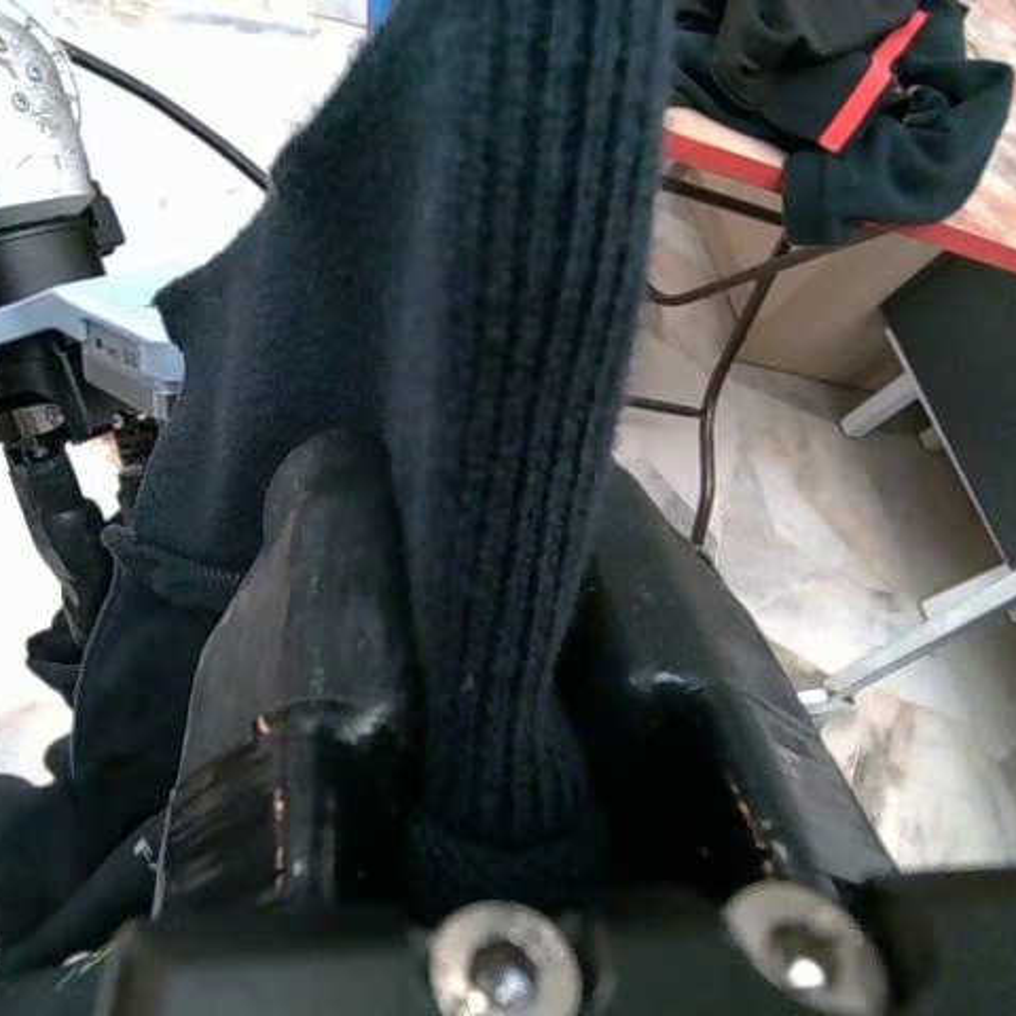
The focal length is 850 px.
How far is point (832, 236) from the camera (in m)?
0.57
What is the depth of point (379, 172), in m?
0.08
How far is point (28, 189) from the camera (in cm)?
25.9
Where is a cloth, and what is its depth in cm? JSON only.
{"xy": [887, 121], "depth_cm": 52.4}
